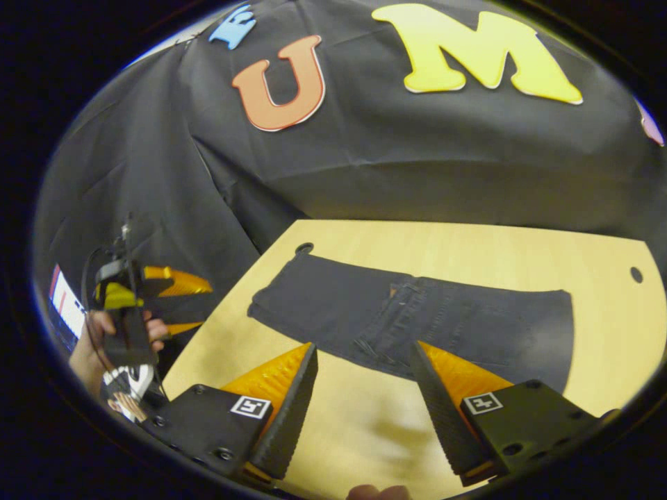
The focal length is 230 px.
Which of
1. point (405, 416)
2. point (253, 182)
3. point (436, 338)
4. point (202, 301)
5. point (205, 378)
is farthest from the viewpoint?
point (202, 301)

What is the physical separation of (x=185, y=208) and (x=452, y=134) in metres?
0.862

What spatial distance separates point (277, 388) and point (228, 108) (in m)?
0.761

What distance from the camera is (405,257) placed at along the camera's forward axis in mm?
463

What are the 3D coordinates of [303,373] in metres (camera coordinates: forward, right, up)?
(0.103, -0.018, -0.075)

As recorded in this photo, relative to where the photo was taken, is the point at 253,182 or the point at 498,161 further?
the point at 253,182

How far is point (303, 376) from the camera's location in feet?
0.329

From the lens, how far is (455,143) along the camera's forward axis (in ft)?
1.093

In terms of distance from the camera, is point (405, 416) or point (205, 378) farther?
point (205, 378)

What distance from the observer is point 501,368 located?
0.191m

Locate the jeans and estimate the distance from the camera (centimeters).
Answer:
(416, 323), 30.9 centimeters

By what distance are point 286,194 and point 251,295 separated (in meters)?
0.358

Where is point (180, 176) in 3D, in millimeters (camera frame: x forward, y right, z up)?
(629, -568, 304)

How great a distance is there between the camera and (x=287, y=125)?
0.480m

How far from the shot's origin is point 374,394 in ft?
0.823

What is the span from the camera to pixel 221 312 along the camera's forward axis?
515 millimetres

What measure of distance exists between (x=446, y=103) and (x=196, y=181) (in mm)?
808

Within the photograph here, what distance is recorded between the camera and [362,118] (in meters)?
0.394
